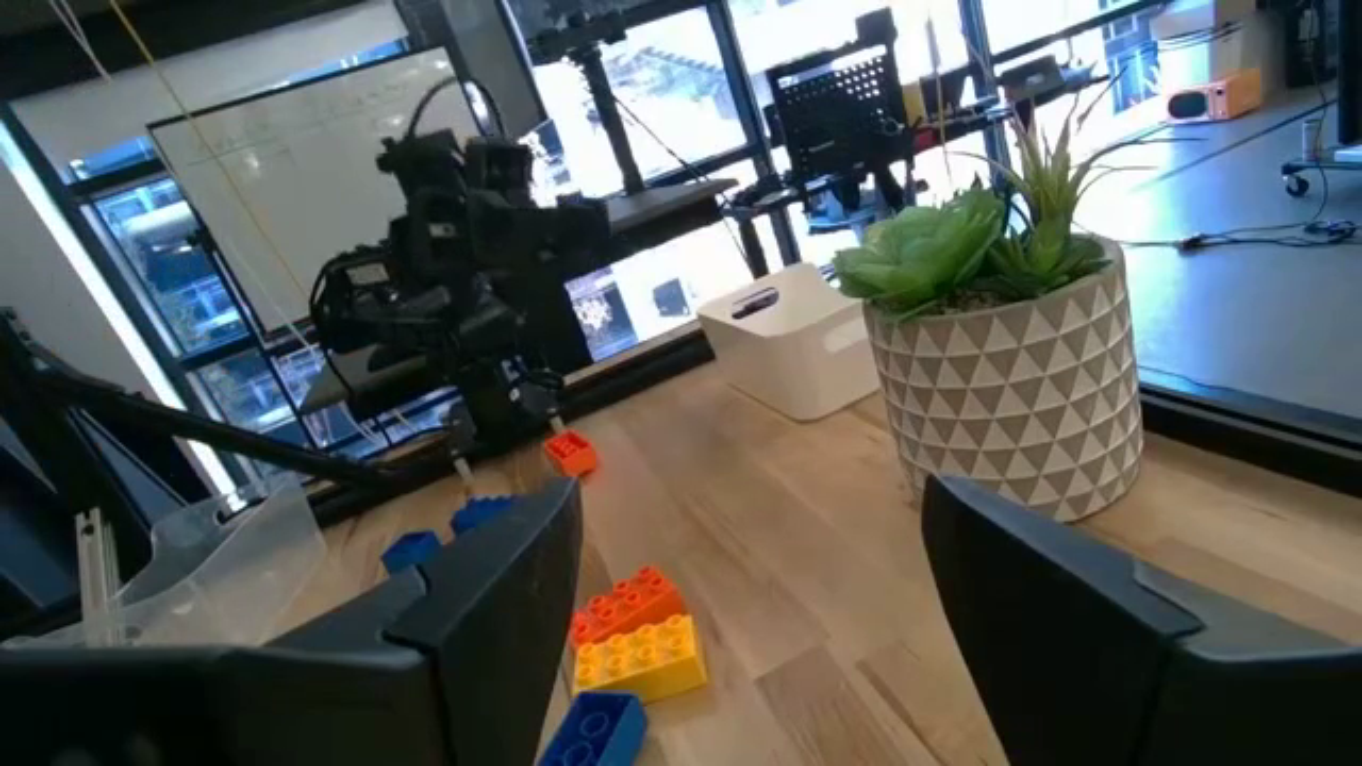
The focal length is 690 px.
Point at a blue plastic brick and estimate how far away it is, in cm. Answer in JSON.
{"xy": [607, 724], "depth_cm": 30.8}
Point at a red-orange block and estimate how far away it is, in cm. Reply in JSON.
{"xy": [645, 598], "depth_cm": 38.5}
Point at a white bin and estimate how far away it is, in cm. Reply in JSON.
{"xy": [788, 337], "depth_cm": 53.3}
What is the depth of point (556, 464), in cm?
64.3
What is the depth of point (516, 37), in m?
1.129
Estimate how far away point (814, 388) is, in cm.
55.3
